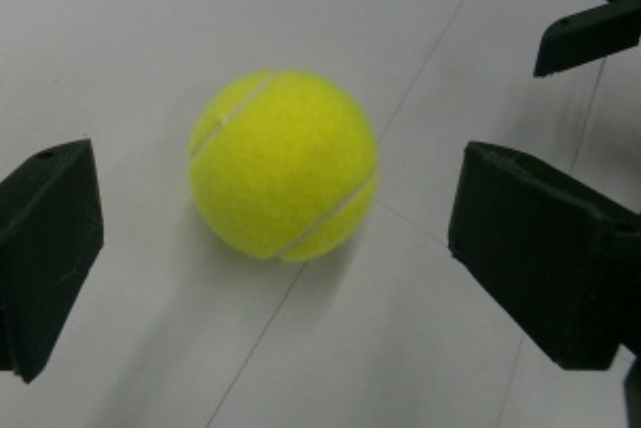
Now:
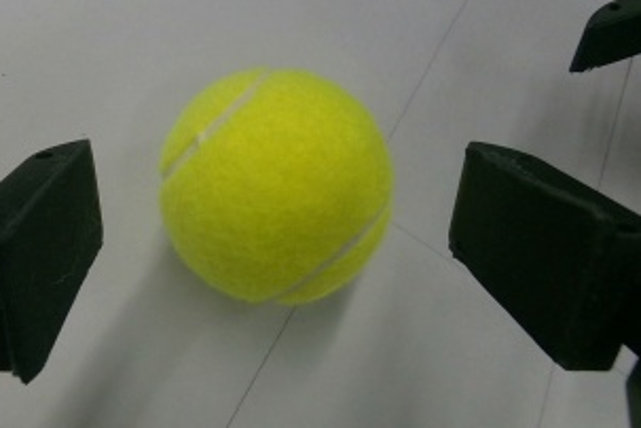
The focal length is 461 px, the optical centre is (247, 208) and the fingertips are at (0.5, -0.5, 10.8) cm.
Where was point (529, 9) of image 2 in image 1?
[509, 27]
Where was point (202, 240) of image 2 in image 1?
[225, 200]
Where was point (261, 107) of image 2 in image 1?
[271, 95]
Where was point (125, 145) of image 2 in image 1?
[155, 139]
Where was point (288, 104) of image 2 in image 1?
[292, 94]
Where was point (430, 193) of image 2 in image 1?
[418, 182]
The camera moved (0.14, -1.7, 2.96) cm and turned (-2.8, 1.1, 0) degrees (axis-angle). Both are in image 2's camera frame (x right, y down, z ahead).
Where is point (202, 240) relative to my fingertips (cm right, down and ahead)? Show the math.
Match in image 1: (225, 200)
Lens distortion: small
Corrected for the turn = (225, 200) rotated by (2.8, -1.1, 0) degrees = (216, 177)
Parallax in y = 177 - 240 = -63 px
Pixels from centre = 177 - 208 = -31 px
Depth = (focal length · move down - pixels from centre · move ahead) / parallax = (461 · (-1.7) - (-31) · 2.96) / (-63) = (-783.7 - (-91.76)) / (-63) = -691.94 / (-63) = 11.0 cm
Right of the camera = (x - centre x) · depth / focal length = (202 - 247) · 11.0 / 461 = -1.1 cm
Down from the camera = (y - centre y) · depth / focal length = (240 - 208) · 11.0 / 461 = 0.8 cm
Offset = (right, down, depth) - fingertips = (-1.1, 0.8, 11.0) - (0.5, -0.5, 10.8) = (-1.6, 1.3, 0.2) cm
Is that point where the fingertips would close? maybe
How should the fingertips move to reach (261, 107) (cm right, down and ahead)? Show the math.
Match in image 1: (271, 95)
Lens distortion: small
Corrected for the turn = (271, 95) rotated by (2.8, -1.1, 0) degrees = (262, 71)
Parallax in y = 71 - 107 = -36 px
Pixels from centre = 71 - 208 = -137 px
Depth = (focal length · move down - pixels from centre · move ahead) / parallax = (461 · (-1.7) - (-137) · 2.96) / (-36) = (-783.7 - (-405.52)) / (-36) = -378.18 / (-36) = 10.5 cm
Right of the camera = (x - centre x) · depth / focal length = (261 - 247) · 10.5 / 461 = 0.3 cm
Down from the camera = (y - centre y) · depth / focal length = (107 - 208) · 10.5 / 461 = -2.3 cm
Offset = (right, down, depth) - fingertips = (0.3, -2.3, 10.5) - (0.5, -0.5, 10.8) = (-0.2, -1.8, -0.3) cm
Is that point where the fingertips would close? no
